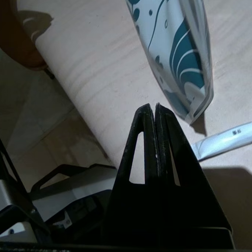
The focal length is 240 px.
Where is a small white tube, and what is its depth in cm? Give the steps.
Position in the image: (243, 134)
Endpoints: (243, 124), (250, 143)
Size in the image = √((250 - 243)² + (143 - 124)²) = 20 px
Physical size ≈ 1.3 cm
Distance = focal length · physical size / size in the image = 240 · 1.3 / 20 = 15.6 cm
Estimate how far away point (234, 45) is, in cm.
18.6
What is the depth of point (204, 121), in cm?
17.6
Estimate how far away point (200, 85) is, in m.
0.11
